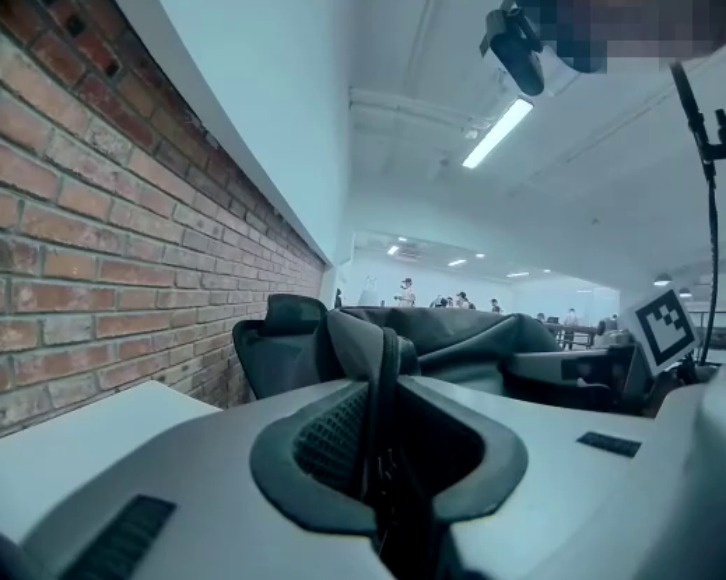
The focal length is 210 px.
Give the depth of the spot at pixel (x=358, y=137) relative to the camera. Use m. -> 2.24
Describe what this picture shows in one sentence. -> A wide-angle view from a gripper shows its dark jaws at a dark fabric item in a bright indoor room, with an office chair nearby and several people in the background.
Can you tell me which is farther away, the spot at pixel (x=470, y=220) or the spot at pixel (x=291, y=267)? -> spot at pixel (x=470, y=220)
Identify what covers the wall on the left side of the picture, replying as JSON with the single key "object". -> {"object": "bricks"}
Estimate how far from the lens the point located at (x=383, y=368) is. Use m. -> 0.11
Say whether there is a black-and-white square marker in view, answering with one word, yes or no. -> Yes
